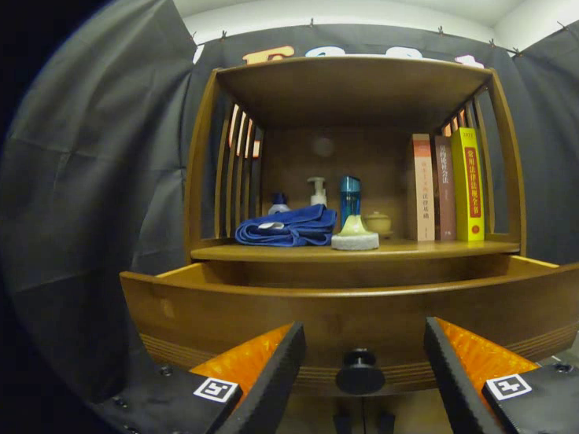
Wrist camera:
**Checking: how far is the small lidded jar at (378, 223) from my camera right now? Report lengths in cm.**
Approximately 64.1 cm.

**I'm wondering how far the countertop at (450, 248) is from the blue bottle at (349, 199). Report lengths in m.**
Estimated: 0.369 m.

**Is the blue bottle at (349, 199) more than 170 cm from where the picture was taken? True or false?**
false

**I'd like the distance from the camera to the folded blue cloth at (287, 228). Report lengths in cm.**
50.4 cm.

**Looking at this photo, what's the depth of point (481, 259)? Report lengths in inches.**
Its depth is about 15.1 in.

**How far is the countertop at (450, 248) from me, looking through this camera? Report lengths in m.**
Approximately 0.353 m.

